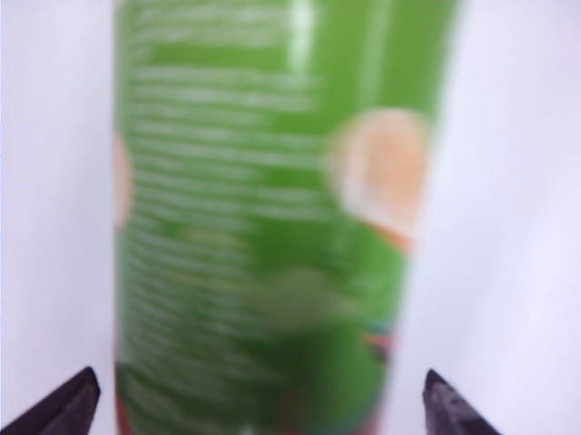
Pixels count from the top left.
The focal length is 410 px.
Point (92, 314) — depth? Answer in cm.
13.0
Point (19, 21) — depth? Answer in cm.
11.0
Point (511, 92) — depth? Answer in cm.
11.7
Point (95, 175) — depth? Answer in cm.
12.0
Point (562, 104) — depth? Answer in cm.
11.8
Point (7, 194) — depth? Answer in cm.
12.1
